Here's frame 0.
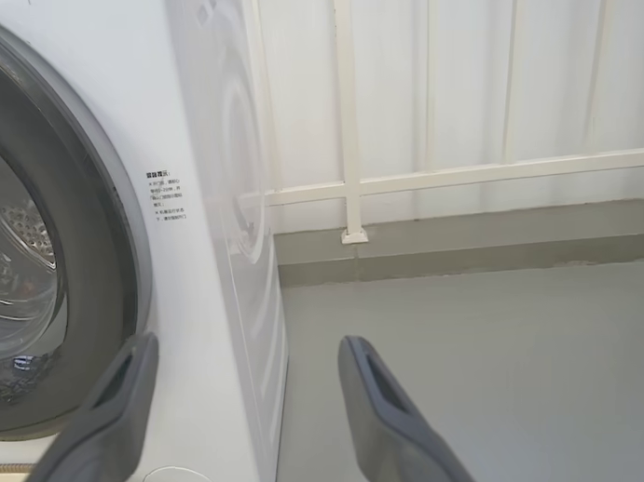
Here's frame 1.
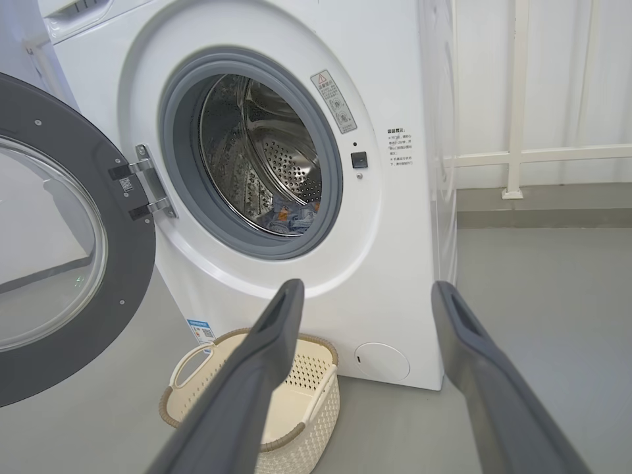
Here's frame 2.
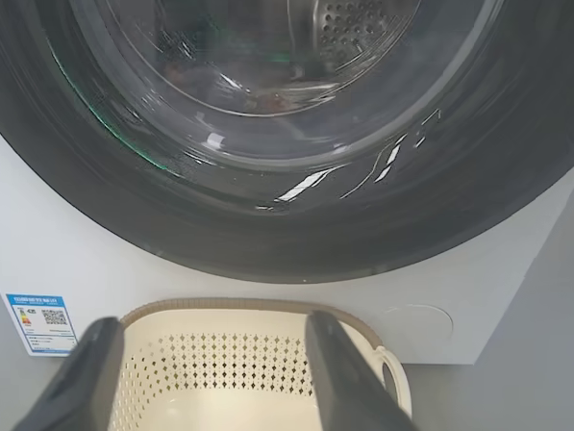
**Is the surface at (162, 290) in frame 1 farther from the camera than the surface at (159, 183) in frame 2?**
Yes

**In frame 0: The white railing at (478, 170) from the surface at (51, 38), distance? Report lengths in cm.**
99.1 centimetres

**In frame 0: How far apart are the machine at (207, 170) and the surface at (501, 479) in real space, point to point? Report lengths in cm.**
54.8 centimetres

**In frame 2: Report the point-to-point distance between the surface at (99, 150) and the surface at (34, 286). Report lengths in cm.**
21.6 centimetres

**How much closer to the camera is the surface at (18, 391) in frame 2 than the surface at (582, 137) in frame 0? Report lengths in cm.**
62.9 centimetres

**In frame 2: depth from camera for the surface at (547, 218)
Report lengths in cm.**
46.8 centimetres

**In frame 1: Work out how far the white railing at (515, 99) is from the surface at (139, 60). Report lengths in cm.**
90.7 centimetres

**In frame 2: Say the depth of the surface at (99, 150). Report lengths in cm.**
36.7 centimetres

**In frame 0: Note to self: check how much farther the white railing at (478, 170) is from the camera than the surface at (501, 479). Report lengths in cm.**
52.9 centimetres

